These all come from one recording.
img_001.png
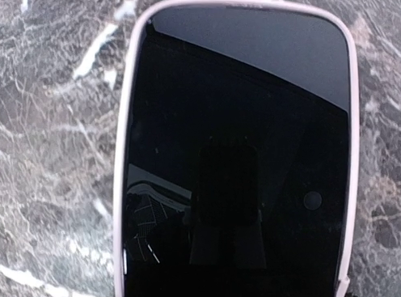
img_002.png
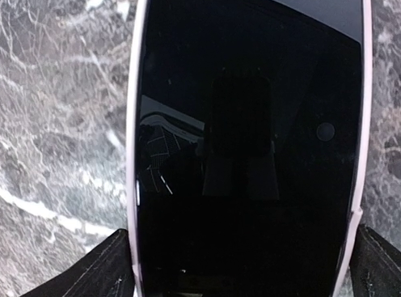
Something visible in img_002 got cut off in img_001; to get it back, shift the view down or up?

down

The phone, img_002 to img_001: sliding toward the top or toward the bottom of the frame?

toward the bottom

